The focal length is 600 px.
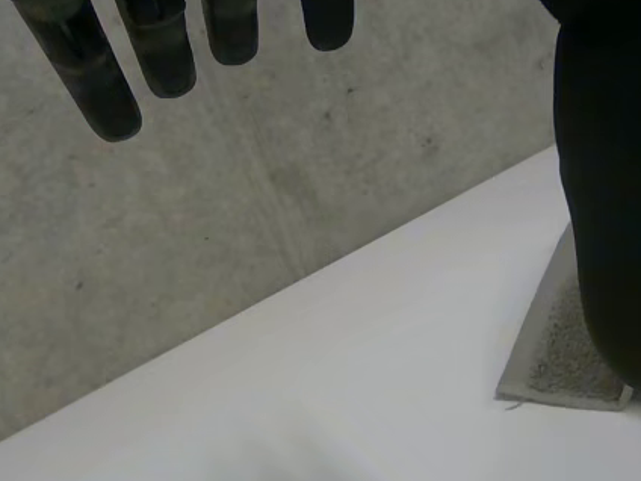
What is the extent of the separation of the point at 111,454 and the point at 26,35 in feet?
1.217

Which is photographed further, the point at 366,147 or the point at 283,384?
the point at 366,147

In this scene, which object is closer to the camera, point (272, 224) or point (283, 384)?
point (283, 384)

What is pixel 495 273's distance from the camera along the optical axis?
0.527 m

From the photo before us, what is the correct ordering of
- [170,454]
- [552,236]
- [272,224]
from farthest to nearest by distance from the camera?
[272,224] → [552,236] → [170,454]

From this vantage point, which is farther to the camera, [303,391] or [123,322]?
[123,322]

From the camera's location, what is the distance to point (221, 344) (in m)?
0.590

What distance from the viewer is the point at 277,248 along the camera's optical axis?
0.656 m

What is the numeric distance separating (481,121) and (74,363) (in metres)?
0.543

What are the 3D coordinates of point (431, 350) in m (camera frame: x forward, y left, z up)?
(0.453, -0.086, -0.085)

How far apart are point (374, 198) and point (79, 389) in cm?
37.5

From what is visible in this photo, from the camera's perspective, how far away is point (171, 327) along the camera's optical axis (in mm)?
618

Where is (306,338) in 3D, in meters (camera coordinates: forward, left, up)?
(0.539, 0.013, -0.089)

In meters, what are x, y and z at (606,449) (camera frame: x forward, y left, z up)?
(0.308, -0.155, -0.114)

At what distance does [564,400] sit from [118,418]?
37.8cm

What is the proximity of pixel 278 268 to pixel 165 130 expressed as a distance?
185mm

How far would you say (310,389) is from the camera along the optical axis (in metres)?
0.464

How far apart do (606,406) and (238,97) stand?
454mm

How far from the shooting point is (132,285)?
59.9 cm

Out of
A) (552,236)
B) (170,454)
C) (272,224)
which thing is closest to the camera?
(170,454)

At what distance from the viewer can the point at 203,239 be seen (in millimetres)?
623

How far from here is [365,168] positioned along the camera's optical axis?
2.259 feet

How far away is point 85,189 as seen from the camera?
0.574 metres
